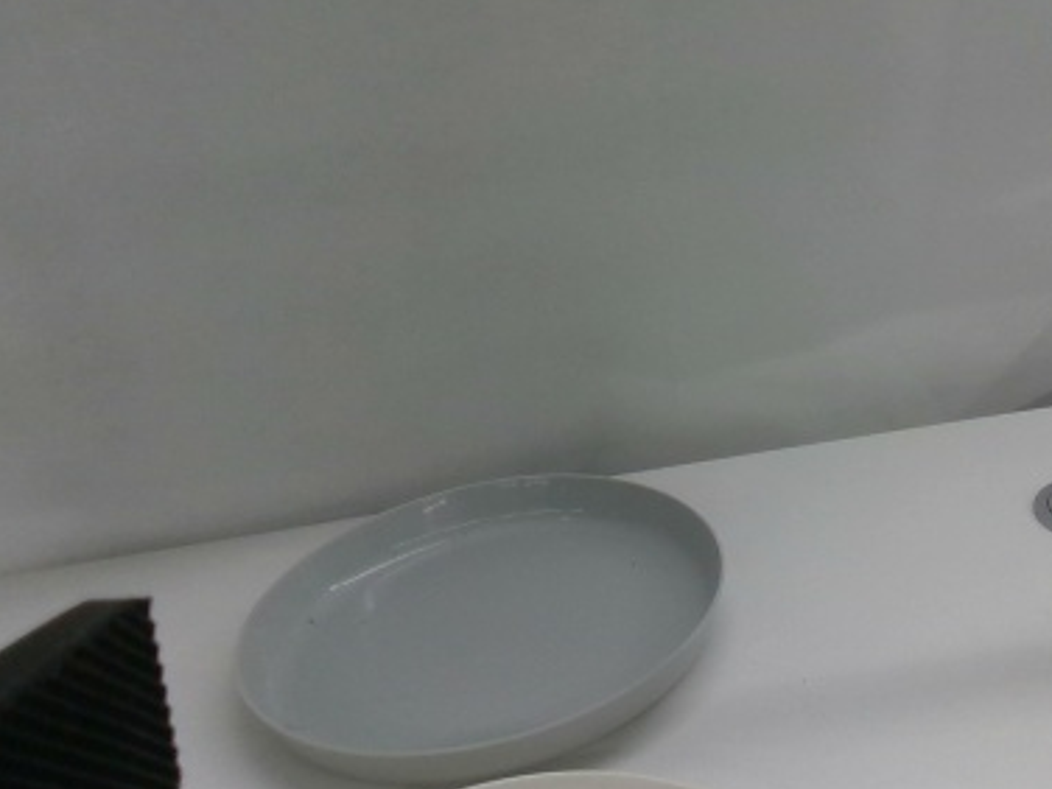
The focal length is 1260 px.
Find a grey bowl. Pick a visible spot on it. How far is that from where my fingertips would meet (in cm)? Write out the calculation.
Where the fingertips would meet: at (717, 678), depth ~ 11.9 cm
Grey bowl: at (485, 616), depth ~ 50.6 cm
Ahead = object depth - fingertip depth = 50.6 - 11.9 = 38.7 cm
Right of the fingertips ~ -7.1 cm
Down from the fingertips ~ 7.8 cm
Straight-line distance = sqrt(ahead**2 + right**2 + down**2) = sqrt(38.7**2 + (-7.1)**2 + 7.8**2) = 40.1 cm
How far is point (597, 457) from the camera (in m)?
0.633
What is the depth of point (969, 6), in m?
0.585
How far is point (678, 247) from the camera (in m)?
0.602
